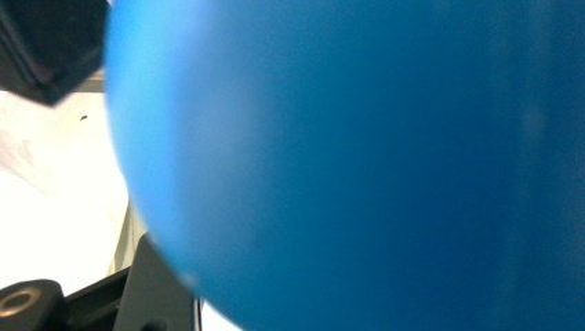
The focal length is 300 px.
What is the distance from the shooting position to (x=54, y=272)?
305mm

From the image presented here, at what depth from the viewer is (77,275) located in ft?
1.012

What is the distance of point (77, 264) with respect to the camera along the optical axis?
1.034 feet

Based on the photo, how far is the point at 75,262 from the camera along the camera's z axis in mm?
316

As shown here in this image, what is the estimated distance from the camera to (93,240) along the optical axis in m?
0.333
